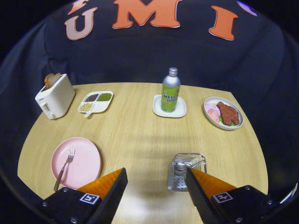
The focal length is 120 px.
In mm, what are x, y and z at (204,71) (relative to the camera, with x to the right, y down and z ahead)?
(325, -290, 618)

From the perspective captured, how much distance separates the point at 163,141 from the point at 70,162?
1.079ft

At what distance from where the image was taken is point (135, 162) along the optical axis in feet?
1.03

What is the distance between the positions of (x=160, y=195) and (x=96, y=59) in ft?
2.80

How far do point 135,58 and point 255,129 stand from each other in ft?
3.59

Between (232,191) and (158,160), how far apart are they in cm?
28.1

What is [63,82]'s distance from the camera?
45.1 centimetres

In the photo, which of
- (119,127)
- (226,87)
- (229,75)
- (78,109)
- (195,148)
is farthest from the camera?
(226,87)

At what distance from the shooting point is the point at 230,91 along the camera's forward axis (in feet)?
2.25

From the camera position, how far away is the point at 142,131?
402 mm

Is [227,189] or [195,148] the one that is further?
[195,148]

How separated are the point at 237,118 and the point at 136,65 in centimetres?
62.3

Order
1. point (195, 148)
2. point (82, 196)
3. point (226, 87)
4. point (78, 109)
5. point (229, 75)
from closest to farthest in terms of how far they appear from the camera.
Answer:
point (82, 196) → point (195, 148) → point (78, 109) → point (229, 75) → point (226, 87)

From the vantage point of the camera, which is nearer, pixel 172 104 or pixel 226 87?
pixel 172 104

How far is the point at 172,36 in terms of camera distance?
48.4 cm

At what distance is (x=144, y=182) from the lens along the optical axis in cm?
26.4

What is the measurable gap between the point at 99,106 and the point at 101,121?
88 mm

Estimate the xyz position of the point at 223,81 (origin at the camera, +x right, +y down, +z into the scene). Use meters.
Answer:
(0.481, -0.249, 0.642)

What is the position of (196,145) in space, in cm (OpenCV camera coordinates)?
(15.3, 12.4, 34.8)

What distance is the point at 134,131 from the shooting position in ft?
1.31

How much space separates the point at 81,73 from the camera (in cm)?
74.2

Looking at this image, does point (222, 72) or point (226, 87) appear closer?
point (222, 72)

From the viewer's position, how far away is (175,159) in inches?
9.82
